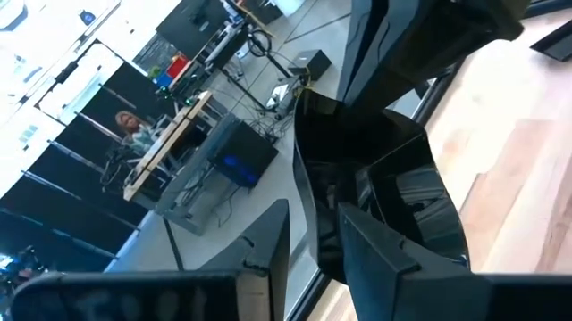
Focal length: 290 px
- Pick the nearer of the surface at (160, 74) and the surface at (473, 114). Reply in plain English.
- That's the surface at (473, 114).
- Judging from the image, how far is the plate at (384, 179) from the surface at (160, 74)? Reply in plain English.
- Close to 405 cm.
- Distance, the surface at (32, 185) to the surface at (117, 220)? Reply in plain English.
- About 113 cm, straight-line.
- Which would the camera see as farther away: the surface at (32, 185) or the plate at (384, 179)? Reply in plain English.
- The surface at (32, 185) sits farther back.
